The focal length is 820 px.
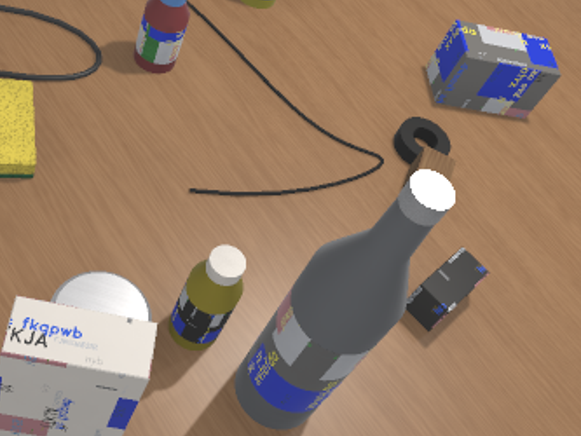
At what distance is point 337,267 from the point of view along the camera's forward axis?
55.4 centimetres

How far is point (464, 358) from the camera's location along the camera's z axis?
2.672 ft

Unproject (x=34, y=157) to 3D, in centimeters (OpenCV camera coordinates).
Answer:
(-23.7, -5.6, 74.8)

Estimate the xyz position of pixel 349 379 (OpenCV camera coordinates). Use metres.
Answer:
(0.054, 0.148, 0.757)

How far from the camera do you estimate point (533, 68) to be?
0.990m

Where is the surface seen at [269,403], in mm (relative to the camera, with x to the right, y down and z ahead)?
(-17, 152, 672)

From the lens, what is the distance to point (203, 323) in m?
0.680

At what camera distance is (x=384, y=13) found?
1096mm

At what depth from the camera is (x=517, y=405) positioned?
80.3cm

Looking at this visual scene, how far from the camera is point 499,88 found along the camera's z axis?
1.010 meters

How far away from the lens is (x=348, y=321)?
558 millimetres

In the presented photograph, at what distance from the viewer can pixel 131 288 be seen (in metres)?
0.694
